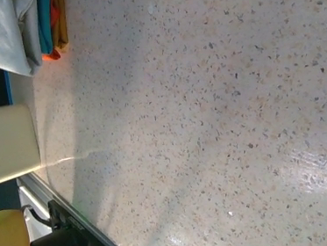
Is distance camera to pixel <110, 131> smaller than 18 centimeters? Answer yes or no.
no
